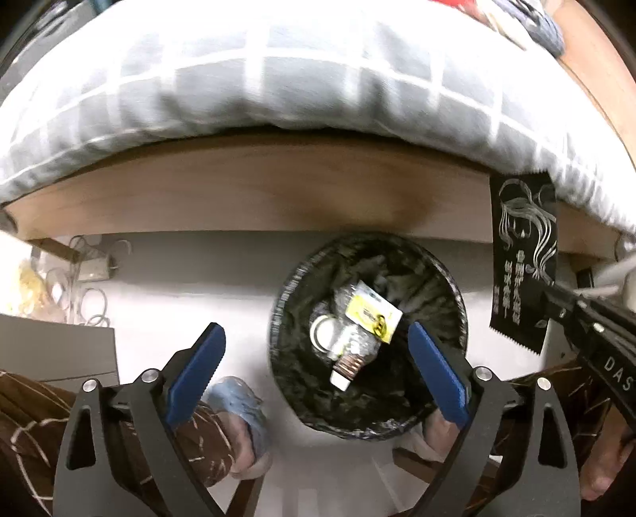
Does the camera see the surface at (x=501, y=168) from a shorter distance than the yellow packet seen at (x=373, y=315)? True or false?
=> True
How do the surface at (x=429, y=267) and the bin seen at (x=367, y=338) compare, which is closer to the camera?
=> The surface at (x=429, y=267)
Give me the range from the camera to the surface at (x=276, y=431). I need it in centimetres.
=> ~46 centimeters
